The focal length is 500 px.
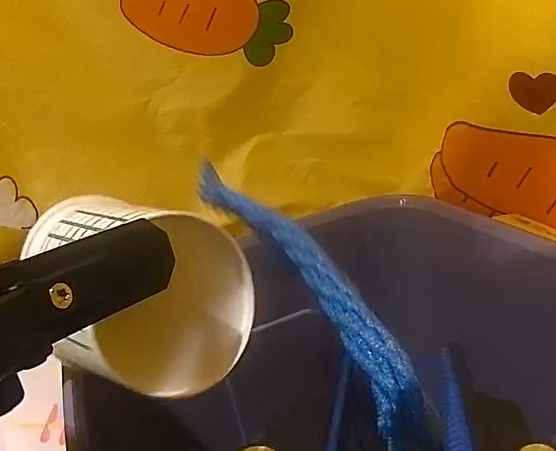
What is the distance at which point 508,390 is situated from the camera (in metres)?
0.27

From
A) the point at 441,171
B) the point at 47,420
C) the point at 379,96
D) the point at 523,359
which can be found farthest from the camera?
the point at 379,96

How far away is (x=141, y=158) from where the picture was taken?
0.49m

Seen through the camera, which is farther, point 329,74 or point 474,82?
point 329,74

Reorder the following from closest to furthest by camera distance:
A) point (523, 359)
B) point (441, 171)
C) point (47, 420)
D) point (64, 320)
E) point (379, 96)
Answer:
1. point (64, 320)
2. point (523, 359)
3. point (47, 420)
4. point (441, 171)
5. point (379, 96)

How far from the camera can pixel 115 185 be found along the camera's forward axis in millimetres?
482

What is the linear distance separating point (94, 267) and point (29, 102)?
0.40 m

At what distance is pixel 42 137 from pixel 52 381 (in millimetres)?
232

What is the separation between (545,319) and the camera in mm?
231

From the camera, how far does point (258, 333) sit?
1.044ft

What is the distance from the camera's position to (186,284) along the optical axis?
0.15m

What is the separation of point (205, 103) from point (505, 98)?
0.29m

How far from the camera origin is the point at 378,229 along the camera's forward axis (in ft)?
1.08

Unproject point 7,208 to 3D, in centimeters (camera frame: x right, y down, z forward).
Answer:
(-25.2, -1.7, 41.8)

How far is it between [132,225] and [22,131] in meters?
0.38

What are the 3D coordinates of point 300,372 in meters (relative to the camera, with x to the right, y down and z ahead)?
(0.013, 0.100, 0.334)

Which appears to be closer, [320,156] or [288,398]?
[288,398]

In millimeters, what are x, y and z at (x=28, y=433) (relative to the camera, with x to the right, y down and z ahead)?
(-171, 130, 282)

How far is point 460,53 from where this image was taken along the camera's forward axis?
35.1cm

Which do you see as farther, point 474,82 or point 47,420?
point 474,82

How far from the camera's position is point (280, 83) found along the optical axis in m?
0.50

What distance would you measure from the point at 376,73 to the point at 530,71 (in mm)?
203

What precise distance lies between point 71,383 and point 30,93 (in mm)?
332
